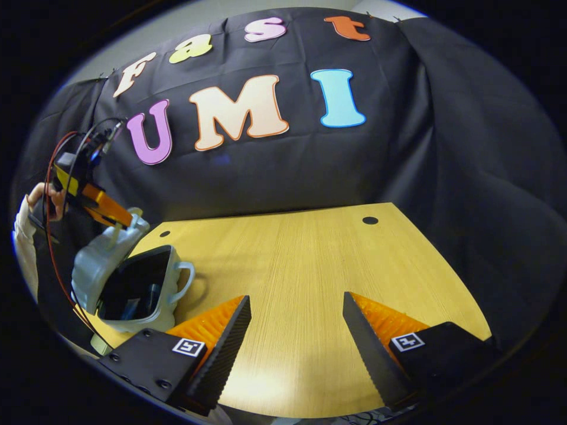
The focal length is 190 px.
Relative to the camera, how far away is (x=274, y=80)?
1.791ft

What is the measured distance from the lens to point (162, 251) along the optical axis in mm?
472

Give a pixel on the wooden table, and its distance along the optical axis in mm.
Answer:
(301,265), 456 mm

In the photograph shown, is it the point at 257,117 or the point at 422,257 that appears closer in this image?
the point at 422,257

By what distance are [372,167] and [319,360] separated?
0.701 metres

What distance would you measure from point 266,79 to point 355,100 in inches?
13.36

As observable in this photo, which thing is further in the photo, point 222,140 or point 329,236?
point 222,140

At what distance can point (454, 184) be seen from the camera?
0.527 m

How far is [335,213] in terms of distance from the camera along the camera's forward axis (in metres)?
0.705

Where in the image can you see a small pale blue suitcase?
(135, 289)

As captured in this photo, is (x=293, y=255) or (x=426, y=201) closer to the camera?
(x=293, y=255)

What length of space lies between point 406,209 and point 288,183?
0.522 metres

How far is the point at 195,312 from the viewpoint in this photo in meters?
0.333

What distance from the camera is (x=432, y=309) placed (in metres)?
0.231

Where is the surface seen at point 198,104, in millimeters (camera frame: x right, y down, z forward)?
(-349, -495, 592)

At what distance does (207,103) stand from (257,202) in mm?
516

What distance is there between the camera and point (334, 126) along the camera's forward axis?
1.976ft

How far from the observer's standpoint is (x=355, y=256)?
450mm

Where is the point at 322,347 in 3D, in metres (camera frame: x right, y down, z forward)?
(0.061, 0.251, 0.233)
